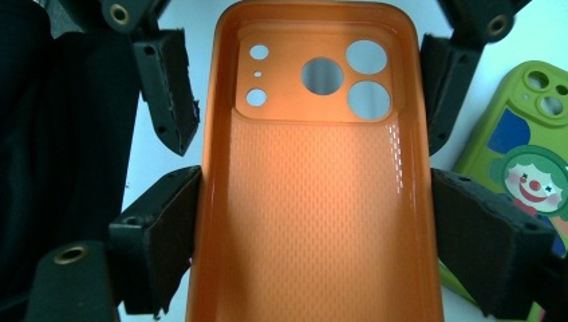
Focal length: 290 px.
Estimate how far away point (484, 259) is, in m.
0.065
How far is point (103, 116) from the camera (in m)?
0.255
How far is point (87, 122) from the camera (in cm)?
25.4
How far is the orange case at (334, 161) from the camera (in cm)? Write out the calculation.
True size ≈ 6.7 cm
Edges: (202, 161), (428, 161)
Size in pixels = 428 - 202 = 226 px
Depth = focal length × true size / size in pixels = 290 × 6.7 / 226 = 8.6 cm
